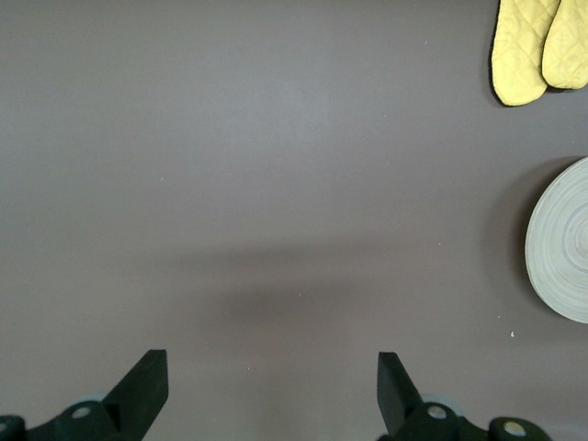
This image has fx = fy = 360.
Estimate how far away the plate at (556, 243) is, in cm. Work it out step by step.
Actual size ≈ 23.1 cm
Edges: (556, 177), (556, 311)
Size in pixels = 311 - 177 = 134 px
Distance = focal length * actual size / size in pixels = 360 * 23.1 / 134 = 62.1 cm
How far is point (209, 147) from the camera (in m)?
0.56
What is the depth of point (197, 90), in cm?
54.9
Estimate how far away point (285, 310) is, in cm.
61.0
